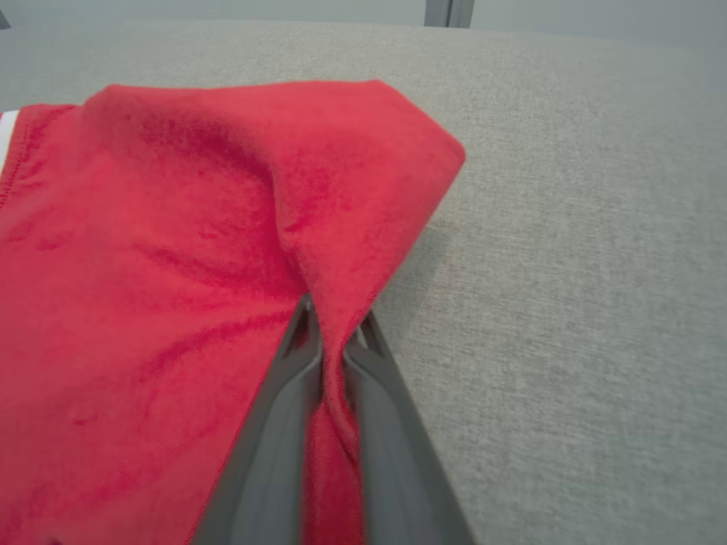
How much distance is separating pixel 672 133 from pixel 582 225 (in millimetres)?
99

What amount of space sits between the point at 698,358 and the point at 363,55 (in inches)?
9.66

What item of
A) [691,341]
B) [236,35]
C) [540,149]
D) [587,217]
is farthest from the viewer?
[236,35]

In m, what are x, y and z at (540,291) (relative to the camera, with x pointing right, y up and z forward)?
(0.064, -0.007, 0.145)

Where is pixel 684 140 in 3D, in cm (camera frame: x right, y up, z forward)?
(16.4, 6.8, 20.5)

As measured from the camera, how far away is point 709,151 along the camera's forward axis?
200 millimetres

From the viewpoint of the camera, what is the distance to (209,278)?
0.126 meters

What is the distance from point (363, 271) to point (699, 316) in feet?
0.411

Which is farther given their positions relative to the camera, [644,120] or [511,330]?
[644,120]

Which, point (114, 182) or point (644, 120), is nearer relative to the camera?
point (114, 182)

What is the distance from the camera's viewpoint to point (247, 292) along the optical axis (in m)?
0.125

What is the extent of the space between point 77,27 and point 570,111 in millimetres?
428

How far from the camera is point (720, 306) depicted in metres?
0.144

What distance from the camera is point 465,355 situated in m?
0.131

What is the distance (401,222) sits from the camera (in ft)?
0.358

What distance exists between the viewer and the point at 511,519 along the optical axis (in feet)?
0.349

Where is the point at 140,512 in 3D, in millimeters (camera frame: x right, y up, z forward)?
(-58, -63, 91)

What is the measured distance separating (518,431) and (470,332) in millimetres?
33

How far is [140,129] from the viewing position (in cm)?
13.9

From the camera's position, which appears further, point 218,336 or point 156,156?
point 156,156

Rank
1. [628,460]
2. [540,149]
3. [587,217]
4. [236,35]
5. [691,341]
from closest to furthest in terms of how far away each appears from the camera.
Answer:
1. [628,460]
2. [691,341]
3. [587,217]
4. [540,149]
5. [236,35]

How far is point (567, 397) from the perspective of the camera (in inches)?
4.90

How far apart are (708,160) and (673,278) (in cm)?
8.9
